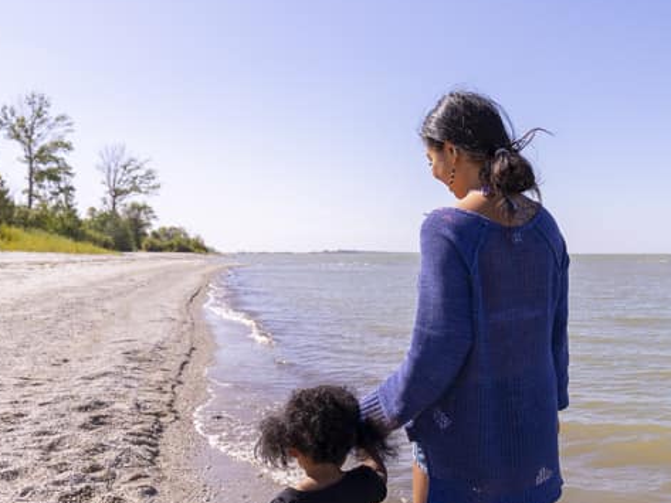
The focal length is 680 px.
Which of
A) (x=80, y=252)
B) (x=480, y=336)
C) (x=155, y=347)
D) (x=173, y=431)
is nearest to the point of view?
(x=480, y=336)

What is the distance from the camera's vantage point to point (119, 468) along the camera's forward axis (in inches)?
194

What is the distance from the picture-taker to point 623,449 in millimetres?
5712

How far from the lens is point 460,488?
87.3 inches

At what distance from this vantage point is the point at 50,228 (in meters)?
57.0

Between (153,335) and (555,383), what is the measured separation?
1039 cm

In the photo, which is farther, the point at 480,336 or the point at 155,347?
the point at 155,347

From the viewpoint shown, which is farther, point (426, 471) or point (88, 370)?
point (88, 370)

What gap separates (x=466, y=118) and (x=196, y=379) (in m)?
7.34

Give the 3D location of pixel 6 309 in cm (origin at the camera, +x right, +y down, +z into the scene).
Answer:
(-524, 107, 1338)

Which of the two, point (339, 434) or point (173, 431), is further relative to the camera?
point (173, 431)

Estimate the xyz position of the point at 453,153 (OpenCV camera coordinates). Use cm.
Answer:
(41, -32, 229)

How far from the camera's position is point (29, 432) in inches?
217

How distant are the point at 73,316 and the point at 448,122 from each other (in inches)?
480

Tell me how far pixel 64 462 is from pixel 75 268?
26.4 m

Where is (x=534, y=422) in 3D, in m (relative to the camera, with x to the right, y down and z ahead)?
(0.67, 0.58, 2.17)

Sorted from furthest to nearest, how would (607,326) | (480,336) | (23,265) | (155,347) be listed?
1. (23,265)
2. (607,326)
3. (155,347)
4. (480,336)

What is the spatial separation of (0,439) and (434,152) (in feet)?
13.8

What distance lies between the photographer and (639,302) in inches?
919

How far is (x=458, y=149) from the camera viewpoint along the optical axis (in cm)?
228

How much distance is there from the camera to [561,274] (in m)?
2.35

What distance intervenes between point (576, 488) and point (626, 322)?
13006mm

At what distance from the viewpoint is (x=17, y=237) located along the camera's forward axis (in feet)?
157
